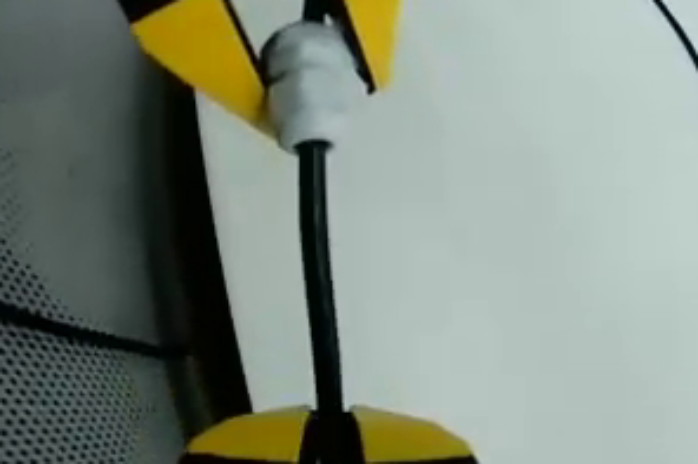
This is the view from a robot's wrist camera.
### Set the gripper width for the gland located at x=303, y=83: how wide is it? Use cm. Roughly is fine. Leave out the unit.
2

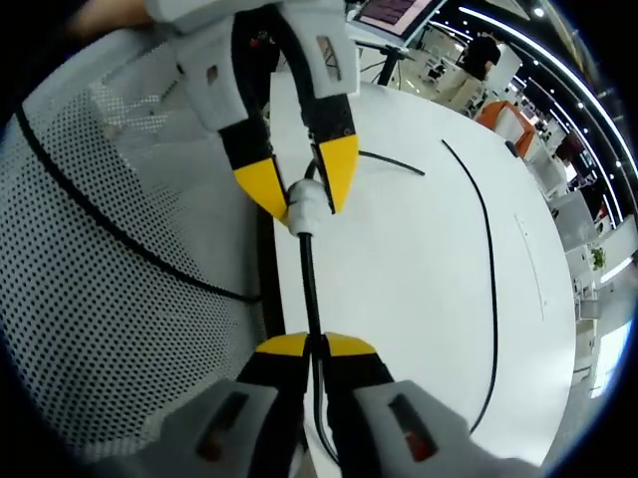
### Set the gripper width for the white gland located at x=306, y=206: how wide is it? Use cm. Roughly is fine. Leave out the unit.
2

